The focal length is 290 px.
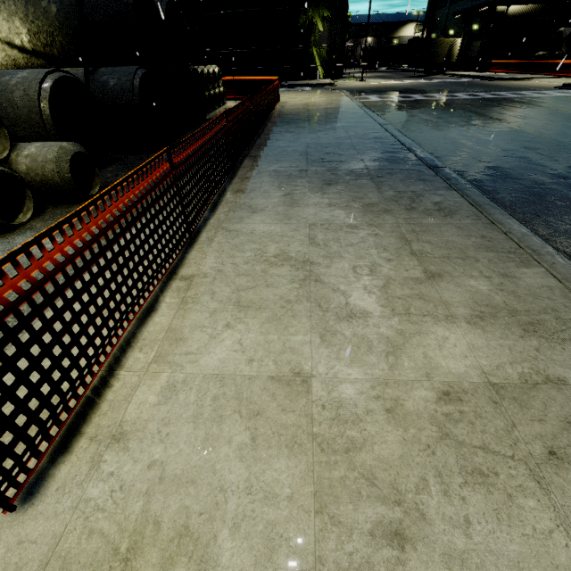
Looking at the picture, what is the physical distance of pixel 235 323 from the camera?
2.54 metres

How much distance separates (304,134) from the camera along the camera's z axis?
29.3 feet

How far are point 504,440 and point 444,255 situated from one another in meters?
2.11

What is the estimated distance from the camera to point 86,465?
5.46 feet

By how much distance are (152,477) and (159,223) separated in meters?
2.22

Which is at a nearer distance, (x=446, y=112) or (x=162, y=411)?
(x=162, y=411)

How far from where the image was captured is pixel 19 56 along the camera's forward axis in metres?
7.77

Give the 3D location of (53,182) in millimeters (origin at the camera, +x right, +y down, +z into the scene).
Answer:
(-3959, -1755, 4863)

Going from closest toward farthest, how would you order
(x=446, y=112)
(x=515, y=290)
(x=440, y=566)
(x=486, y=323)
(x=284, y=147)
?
(x=440, y=566) → (x=486, y=323) → (x=515, y=290) → (x=284, y=147) → (x=446, y=112)

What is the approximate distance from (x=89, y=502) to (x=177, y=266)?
7.35ft

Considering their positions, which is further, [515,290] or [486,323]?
[515,290]

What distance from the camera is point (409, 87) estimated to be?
24.1 meters

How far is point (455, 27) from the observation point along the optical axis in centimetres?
4338

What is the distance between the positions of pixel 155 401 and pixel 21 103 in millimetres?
6865

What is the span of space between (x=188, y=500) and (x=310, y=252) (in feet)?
8.52

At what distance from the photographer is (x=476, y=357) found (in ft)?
7.16

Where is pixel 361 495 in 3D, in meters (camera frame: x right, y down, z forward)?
(0.40, 1.11, 1.51)

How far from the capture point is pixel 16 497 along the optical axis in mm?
1545

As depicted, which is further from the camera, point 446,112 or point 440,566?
point 446,112

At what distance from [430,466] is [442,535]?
12.1 inches

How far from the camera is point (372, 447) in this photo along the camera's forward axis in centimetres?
170

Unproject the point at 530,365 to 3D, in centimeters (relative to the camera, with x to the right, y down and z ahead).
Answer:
(181, 59, 211)

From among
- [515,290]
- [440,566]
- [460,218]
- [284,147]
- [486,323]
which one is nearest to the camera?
[440,566]
